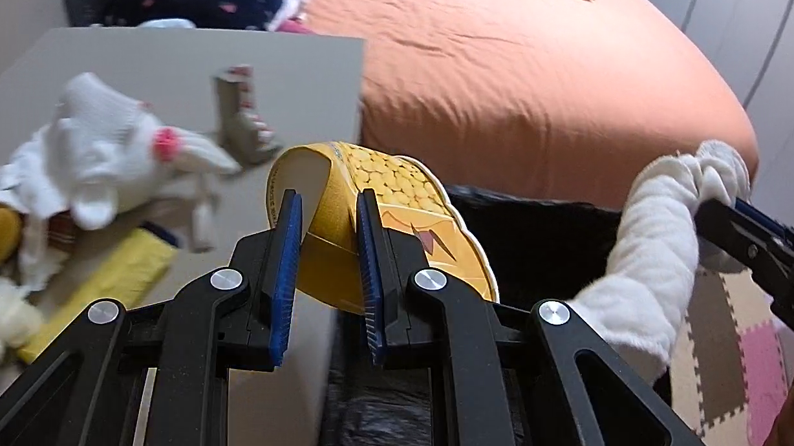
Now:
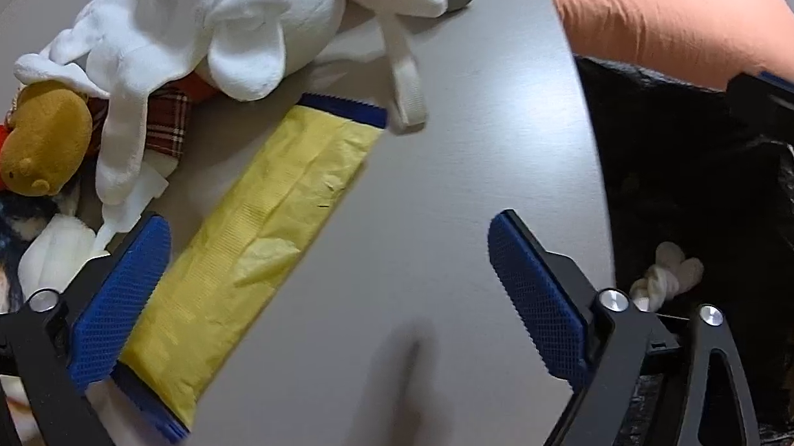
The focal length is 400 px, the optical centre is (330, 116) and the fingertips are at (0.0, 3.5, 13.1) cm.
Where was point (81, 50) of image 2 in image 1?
[14, 182]
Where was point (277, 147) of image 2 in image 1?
[118, 254]
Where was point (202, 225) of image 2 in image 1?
[74, 292]
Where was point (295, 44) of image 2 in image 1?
[126, 195]
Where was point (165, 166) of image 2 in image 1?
[59, 256]
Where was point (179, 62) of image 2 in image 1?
[62, 202]
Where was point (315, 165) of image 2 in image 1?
[134, 267]
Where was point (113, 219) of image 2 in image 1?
[30, 282]
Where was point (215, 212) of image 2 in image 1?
[81, 286]
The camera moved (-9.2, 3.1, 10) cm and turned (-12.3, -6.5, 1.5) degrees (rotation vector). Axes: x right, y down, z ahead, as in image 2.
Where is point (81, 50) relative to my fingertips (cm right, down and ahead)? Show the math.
Same point in image 1: (14, 182)
Lens distortion: too large to triangulate
Estimated depth ≈ 14.4 cm
Right of the camera ≈ -10.6 cm
Down from the camera ≈ -2.8 cm
Offset = (right, down, depth) - fingertips = (-10.6, -2.8, 14.4) - (0.0, 3.5, 13.1) = (-10.6, -6.3, 1.3) cm
Is that point where the fingertips would close? no
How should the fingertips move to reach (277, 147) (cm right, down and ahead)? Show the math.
Same point in image 1: (118, 254)
Lens distortion: too large to triangulate
Estimated depth ≈ 16.3 cm
Right of the camera = (x - centre x) · depth / focal length = (277 - 330) · 16.3 / 400 = -2.2 cm
Down from the camera = (y - centre y) · depth / focal length = (147 - 116) · 16.3 / 400 = 1.3 cm
Offset = (right, down, depth) - fingertips = (-2.2, 1.3, 16.3) - (0.0, 3.5, 13.1) = (-2.2, -2.2, 3.2) cm
Is that point where the fingertips would close? no
